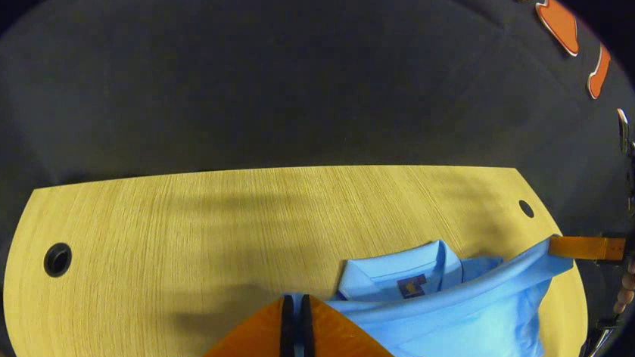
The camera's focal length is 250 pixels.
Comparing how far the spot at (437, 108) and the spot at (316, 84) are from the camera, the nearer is the spot at (316, 84).
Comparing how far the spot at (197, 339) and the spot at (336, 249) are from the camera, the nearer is the spot at (197, 339).
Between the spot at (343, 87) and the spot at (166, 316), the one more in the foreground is the spot at (166, 316).
